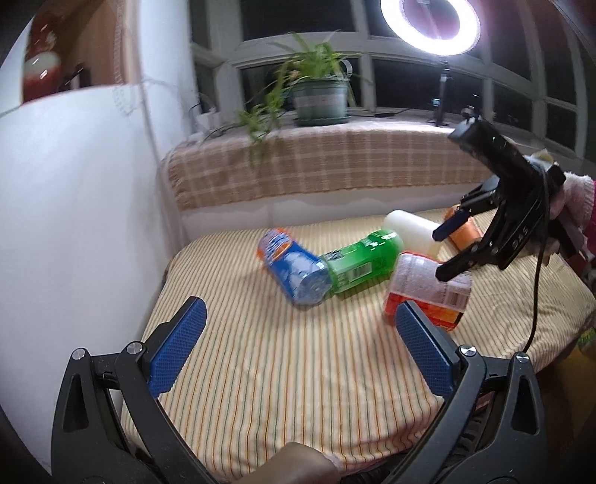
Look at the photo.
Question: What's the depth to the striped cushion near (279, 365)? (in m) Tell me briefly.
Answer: I'd say 0.235 m.

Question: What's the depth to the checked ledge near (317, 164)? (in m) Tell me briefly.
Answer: I'd say 0.452 m.

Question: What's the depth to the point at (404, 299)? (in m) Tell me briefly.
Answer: I'd say 0.226 m.

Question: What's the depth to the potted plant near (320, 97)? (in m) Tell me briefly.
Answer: I'd say 0.461 m.

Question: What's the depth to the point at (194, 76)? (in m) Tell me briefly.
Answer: I'd say 0.565 m.

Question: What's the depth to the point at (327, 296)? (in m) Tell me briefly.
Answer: I'd say 0.321 m.

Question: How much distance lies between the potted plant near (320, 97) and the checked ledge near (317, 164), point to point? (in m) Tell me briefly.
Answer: The distance is about 0.175 m.

